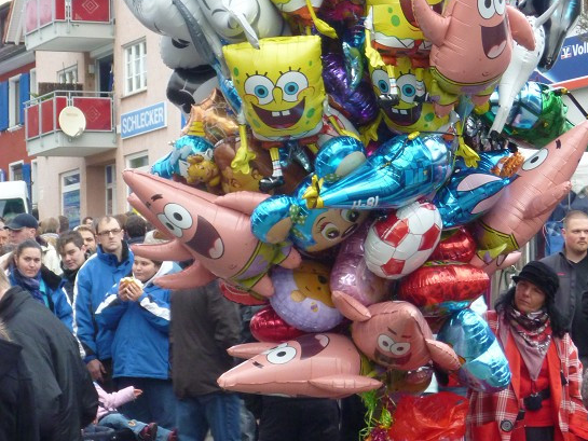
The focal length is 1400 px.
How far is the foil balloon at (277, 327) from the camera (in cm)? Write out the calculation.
Edge pixels: (250, 333), (305, 333)
Actual size: about 26.9 cm
Size in pixels = 305 - 250 = 55 px
Depth = focal length * actual size / size in pixels = 1400 * 26.9 / 55 = 684.7 cm
